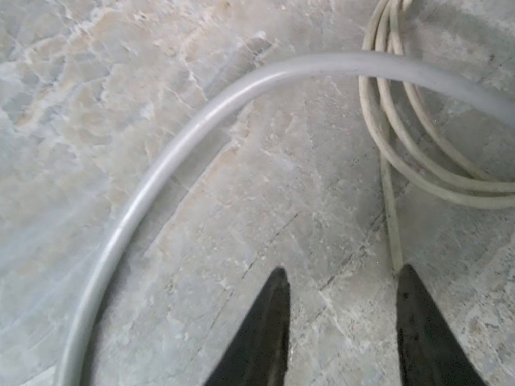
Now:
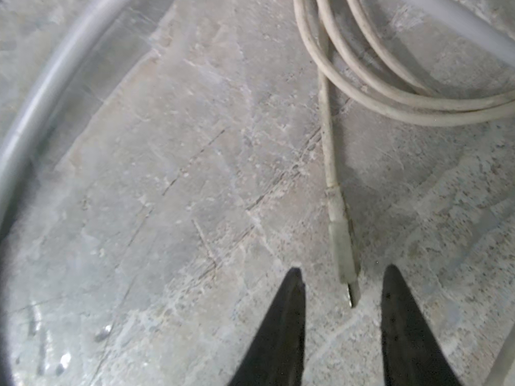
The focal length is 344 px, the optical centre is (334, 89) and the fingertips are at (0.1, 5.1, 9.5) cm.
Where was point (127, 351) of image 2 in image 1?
out of view
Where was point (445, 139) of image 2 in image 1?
[496, 217]
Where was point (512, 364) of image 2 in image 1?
out of view
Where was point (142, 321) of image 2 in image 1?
out of view
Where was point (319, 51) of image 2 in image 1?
[383, 139]
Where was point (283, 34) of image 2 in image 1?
[348, 123]
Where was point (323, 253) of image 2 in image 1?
[390, 332]
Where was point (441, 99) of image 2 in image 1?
[494, 182]
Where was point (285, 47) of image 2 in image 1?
[350, 134]
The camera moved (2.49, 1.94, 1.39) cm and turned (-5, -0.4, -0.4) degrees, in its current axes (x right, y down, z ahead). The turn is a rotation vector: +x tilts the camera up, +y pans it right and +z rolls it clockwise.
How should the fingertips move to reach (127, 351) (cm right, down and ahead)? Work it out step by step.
Same point in image 1: out of view, so can't triangulate
Depth ≈ 11.1 cm
Right of the camera ≈ -6.7 cm
Down from the camera ≈ 7.9 cm
From the fingertips = (right, down, depth) − fingertips = (-6.7, 7.9, 11.1) − (0.1, 5.1, 9.5) = (-6.8, 2.8, 1.6) cm
Is that point where the fingertips would close? no
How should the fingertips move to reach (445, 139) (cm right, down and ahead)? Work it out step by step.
Same point in image 1: (496, 217)
Lens distortion: small
Corrected for the turn = (496, 217) rotated by (5, 0.4, 0.4) degrees = (494, 185)
Shift in x = 494 − 445 = 49 px
Pixels from centre = 494 − 334 = 160 px
Depth = (focal length × move right − pixels from centre × move ahead) ÷ shift = (344 × 2.49 − 160 × 1.39) ÷ 49 = (856.56 − 222.4) ÷ 49 = 634.16 ÷ 49 = 12.9 cm
Right of the camera ≈ 4.2 cm
Down from the camera ≈ 1.7 cm
From the fingertips = (right, down, depth) − fingertips = (4.2, 1.7, 12.9) − (0.1, 5.1, 9.5) = (4.1, -3.4, 3.4) cm
Is that point where the fingertips would close? no
